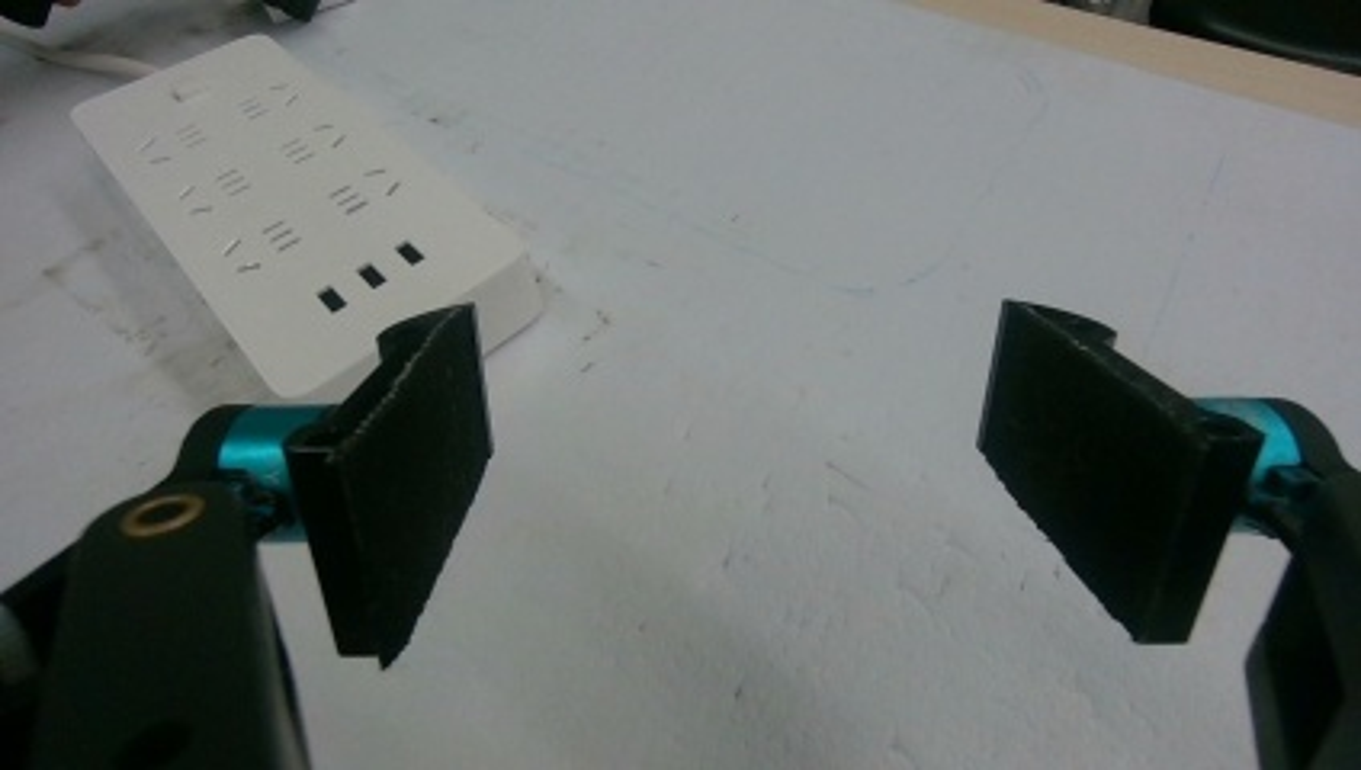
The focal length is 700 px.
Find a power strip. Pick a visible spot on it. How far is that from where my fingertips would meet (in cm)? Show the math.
Where the fingertips would meet: at (734, 425), depth ≈ 11.2 cm
Power strip: at (290, 206), depth ≈ 24.3 cm
Ahead = object depth - fingertip depth = 24.3 - 11.2 = 13.1 cm
Right of the fingertips ≈ -14.5 cm
Down from the fingertips ≈ -6.9 cm
Total distance = √(ahead² + right² + down²) = √(13.1² + (-14.5)² + (-6.9)²) = 20.7 cm
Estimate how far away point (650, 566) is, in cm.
18.8
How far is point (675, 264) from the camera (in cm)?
25.6
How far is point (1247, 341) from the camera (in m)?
0.221
